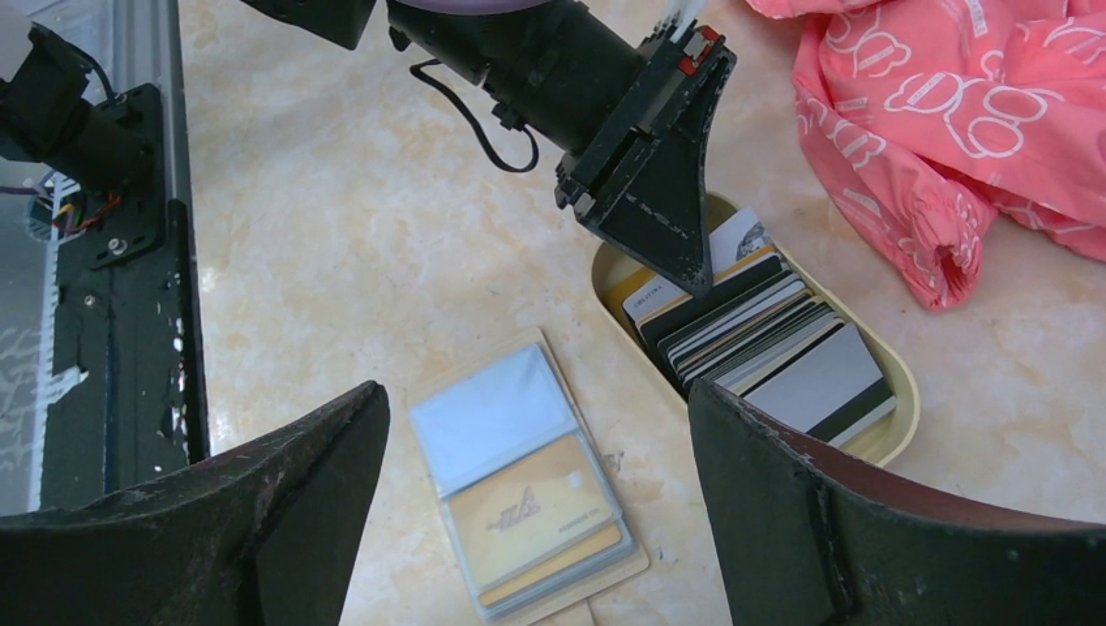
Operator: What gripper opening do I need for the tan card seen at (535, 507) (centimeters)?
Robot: 5.5 centimeters
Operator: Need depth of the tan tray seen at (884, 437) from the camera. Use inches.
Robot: 11.6 inches
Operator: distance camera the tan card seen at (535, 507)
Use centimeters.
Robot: 31.9 centimeters
